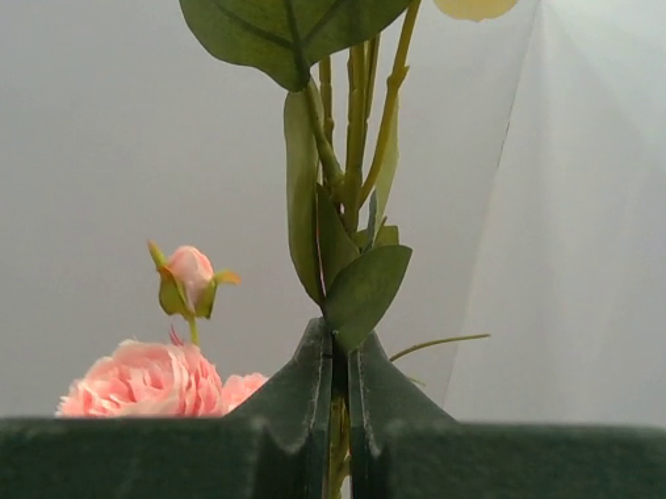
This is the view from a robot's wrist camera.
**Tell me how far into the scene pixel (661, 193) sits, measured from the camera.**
46.6 cm, roughly.

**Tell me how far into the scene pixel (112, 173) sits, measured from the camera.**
59.4 cm, roughly.

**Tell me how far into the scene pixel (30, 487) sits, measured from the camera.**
3.2 cm, roughly.

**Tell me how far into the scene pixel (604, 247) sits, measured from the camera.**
51.8 cm, roughly.

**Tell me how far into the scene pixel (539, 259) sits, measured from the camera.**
60.7 cm, roughly.

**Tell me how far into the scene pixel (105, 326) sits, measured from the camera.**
61.7 cm, roughly.

